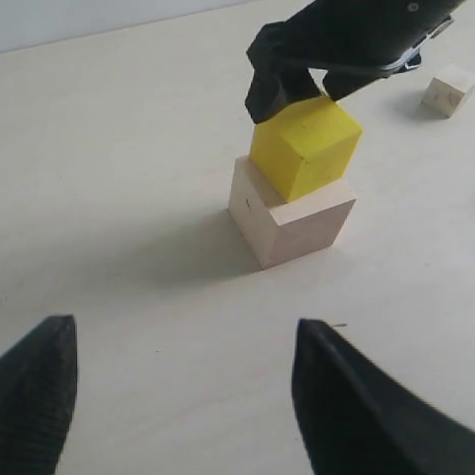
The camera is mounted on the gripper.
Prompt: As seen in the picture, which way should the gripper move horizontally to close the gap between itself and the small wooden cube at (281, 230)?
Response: right

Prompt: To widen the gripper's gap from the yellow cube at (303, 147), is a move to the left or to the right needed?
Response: left

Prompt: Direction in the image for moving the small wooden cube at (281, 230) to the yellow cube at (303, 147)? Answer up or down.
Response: up

